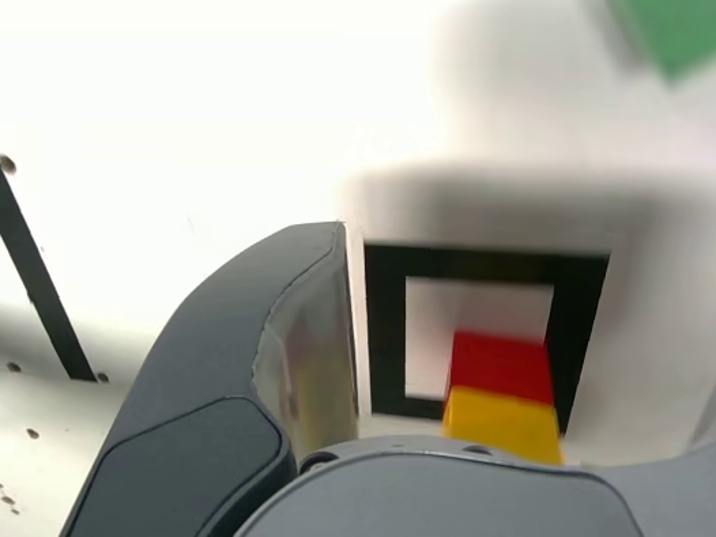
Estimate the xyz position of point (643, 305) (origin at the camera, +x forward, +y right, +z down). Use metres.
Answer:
(0.218, 0.116, 0.015)

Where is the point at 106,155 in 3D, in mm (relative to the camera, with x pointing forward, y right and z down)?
(228, -110, -49)

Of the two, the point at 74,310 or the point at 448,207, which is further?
the point at 74,310

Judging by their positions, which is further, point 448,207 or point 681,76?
point 448,207

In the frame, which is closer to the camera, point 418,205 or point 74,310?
point 418,205

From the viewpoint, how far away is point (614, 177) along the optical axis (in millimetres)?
193

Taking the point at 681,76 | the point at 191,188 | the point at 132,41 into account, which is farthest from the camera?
the point at 191,188

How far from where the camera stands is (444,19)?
0.577ft

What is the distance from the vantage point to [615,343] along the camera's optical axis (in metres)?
0.231

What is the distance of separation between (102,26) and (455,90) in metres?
0.135

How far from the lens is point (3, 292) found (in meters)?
0.290

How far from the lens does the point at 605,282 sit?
0.709 ft

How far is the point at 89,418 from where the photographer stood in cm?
33.8

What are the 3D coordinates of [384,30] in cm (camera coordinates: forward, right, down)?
(18.1, 0.9, -8.1)

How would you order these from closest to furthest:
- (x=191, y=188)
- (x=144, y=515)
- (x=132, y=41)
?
(x=144, y=515)
(x=132, y=41)
(x=191, y=188)

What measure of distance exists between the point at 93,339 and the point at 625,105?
0.927 ft

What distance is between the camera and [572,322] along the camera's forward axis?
229 millimetres

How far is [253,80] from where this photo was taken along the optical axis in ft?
0.652

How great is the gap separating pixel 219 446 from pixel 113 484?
0.014 m

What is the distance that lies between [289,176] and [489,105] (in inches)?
3.23

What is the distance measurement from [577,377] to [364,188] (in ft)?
0.430

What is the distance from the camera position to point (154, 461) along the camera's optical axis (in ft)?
0.218

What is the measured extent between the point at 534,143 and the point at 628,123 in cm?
3.0
